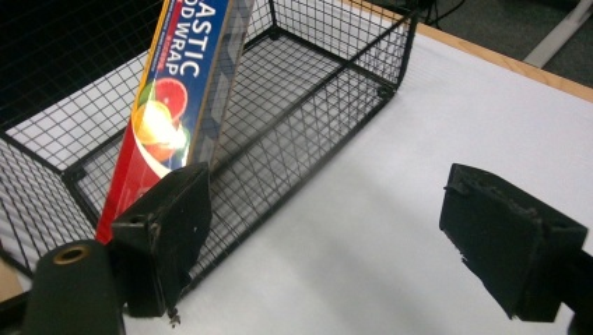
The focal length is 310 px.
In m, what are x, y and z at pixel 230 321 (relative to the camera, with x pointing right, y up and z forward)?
(-0.050, -0.119, 0.231)

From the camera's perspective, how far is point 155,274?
0.065 m

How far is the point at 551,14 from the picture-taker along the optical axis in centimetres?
134.7

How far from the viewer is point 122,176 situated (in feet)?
0.682

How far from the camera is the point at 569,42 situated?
3.961 feet

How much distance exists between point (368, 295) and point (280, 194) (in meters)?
0.113

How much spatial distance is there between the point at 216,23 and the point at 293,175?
0.479ft

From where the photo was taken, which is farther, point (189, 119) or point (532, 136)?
point (532, 136)

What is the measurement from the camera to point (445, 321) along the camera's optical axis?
0.217 m

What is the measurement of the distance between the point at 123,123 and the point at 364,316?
0.330m

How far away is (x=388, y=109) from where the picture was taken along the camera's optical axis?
12.92 inches

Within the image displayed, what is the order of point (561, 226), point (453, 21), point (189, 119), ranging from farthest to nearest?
point (453, 21)
point (189, 119)
point (561, 226)

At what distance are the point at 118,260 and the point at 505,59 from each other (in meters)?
0.453

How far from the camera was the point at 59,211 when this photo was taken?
300mm

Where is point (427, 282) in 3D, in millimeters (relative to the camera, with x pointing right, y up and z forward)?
(101, -89, 232)

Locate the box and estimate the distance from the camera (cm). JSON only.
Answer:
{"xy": [182, 90], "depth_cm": 21.5}

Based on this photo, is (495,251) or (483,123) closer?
(495,251)

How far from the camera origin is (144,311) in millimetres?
67

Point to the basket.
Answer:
(315,105)
